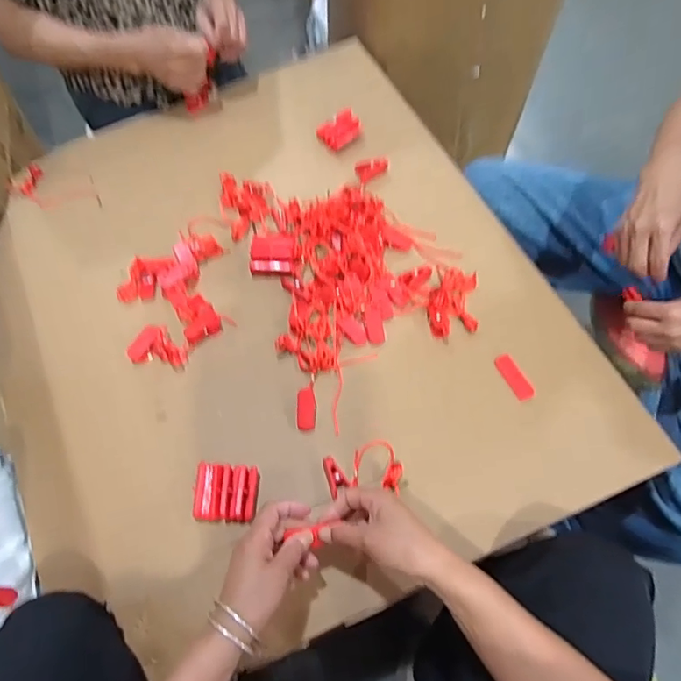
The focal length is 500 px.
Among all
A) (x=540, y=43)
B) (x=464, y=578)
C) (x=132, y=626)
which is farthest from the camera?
(x=540, y=43)

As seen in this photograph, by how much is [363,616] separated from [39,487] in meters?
0.427

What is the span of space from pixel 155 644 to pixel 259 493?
18.9 centimetres

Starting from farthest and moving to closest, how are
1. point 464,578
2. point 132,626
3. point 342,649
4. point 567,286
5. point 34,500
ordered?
1. point 567,286
2. point 342,649
3. point 34,500
4. point 132,626
5. point 464,578

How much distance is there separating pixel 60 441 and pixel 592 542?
58.5cm

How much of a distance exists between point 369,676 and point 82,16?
3.727 feet

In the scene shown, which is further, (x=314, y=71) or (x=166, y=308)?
(x=314, y=71)

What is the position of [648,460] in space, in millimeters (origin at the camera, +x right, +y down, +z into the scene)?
(349, 143, 579)

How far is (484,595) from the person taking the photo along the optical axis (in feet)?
1.251

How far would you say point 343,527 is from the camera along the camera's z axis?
0.432 m

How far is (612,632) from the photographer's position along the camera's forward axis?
1.363 ft

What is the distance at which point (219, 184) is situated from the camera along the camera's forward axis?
2.523ft

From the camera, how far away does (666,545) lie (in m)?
0.612

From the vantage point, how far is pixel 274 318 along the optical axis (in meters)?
0.647

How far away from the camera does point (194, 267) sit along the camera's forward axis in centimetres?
67.9

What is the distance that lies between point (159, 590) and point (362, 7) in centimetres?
98.5

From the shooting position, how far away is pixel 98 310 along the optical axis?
0.658 metres

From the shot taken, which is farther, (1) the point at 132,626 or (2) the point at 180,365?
(2) the point at 180,365

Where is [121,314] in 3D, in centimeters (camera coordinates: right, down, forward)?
(-29.7, -3.0, 65.7)

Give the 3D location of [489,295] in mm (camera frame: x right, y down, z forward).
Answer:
(192, -51, 683)

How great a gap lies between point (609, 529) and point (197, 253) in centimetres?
67.7

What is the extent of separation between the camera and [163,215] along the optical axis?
744 mm

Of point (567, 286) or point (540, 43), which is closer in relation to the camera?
point (567, 286)
